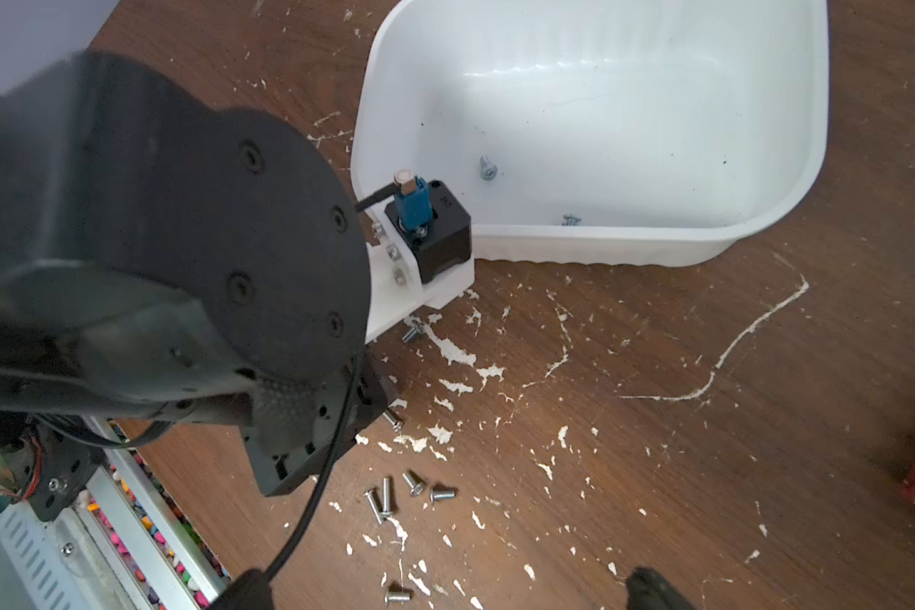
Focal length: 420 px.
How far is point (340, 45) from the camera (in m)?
0.362
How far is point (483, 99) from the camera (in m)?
0.312
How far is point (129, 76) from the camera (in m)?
0.065
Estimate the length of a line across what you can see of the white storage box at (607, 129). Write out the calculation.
Real size ≈ 24.0 cm
Edge pixels: (356, 129), (825, 129)
Apparent size = 825 − 356 = 469 px
